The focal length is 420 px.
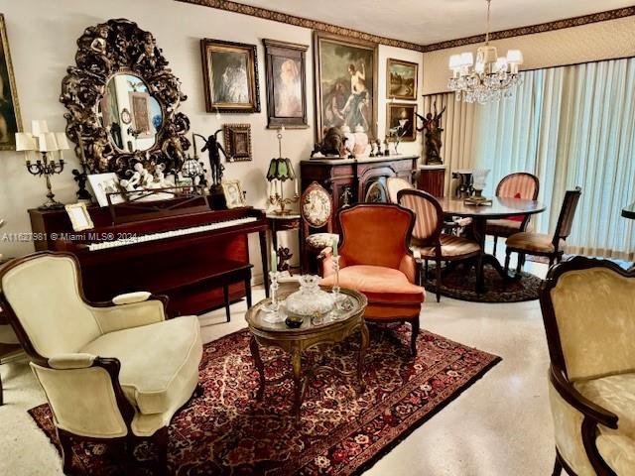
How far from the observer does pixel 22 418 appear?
2.39m

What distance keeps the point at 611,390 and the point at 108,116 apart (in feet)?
11.7

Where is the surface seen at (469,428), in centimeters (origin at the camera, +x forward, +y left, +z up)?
(219, -79, -99)

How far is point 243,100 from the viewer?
4109 millimetres

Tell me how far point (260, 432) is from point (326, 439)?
1.14ft

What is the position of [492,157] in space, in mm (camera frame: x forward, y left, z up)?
(5809, -2401, 1109)

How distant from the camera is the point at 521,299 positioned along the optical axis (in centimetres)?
388

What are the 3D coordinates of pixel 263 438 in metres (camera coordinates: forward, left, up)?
(2.14, 0.27, -1.02)

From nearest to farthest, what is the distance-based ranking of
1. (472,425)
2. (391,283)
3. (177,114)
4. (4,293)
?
(4,293), (472,425), (391,283), (177,114)

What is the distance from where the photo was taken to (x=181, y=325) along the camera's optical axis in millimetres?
2334

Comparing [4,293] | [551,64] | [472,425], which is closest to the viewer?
[4,293]

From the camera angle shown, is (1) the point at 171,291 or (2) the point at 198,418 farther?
(1) the point at 171,291

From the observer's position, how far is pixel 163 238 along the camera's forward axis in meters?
3.09

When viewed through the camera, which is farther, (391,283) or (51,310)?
(391,283)

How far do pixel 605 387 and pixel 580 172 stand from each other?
166 inches

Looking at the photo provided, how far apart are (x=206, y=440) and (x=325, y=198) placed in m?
2.73

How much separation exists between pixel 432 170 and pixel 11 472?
5.54m

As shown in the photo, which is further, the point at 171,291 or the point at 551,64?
the point at 551,64

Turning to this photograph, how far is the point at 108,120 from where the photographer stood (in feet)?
10.8

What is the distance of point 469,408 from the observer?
237 centimetres

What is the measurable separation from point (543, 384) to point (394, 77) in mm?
4437

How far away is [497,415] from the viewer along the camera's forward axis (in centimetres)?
230

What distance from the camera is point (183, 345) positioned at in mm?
2148
